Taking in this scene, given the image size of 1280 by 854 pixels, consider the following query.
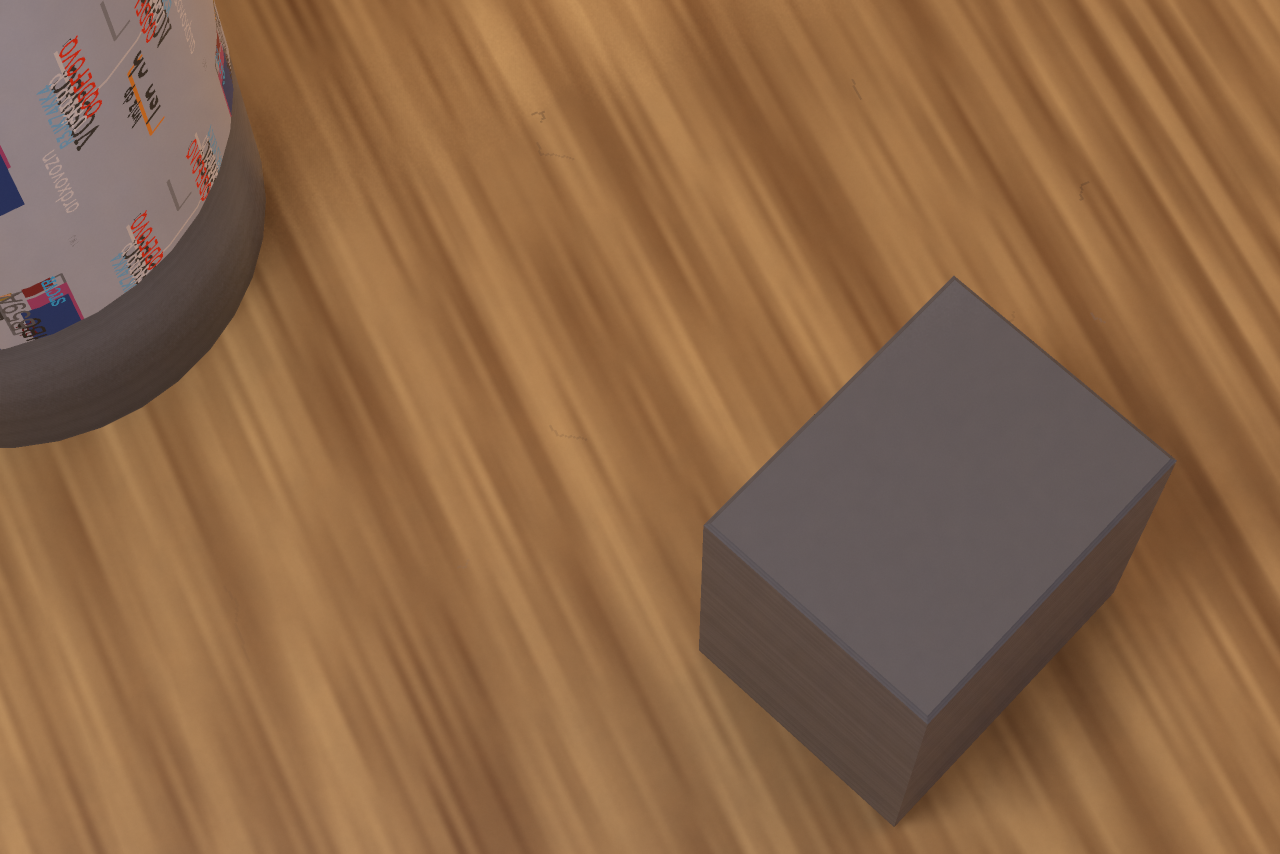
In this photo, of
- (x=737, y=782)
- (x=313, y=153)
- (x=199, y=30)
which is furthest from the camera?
(x=313, y=153)

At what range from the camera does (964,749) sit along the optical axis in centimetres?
44.4

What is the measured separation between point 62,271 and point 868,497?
5.00 inches

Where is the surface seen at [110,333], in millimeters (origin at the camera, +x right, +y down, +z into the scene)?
(-85, -15, 442)

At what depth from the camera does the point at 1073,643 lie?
45.4cm

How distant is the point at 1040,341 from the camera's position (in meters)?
0.474

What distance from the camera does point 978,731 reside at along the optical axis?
44.1 cm

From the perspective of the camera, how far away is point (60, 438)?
468 mm

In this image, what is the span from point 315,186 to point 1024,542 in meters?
0.157

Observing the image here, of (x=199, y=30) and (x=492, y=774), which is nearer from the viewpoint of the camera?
(x=199, y=30)

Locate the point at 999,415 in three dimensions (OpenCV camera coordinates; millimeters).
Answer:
(53, -2, 401)

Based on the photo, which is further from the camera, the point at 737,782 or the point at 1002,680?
the point at 737,782

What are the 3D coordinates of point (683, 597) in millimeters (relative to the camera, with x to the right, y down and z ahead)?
(7, 28, 457)

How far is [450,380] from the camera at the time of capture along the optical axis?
0.472 metres

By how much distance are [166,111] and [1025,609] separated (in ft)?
0.481

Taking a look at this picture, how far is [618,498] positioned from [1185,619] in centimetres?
9.7

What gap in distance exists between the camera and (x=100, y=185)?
0.405m

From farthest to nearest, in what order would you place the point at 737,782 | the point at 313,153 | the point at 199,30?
the point at 313,153
the point at 737,782
the point at 199,30

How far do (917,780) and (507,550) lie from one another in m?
0.083

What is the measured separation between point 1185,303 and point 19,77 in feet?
0.688

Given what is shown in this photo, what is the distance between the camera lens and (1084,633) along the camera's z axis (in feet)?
1.490

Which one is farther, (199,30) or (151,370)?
(151,370)

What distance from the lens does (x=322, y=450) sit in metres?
0.468
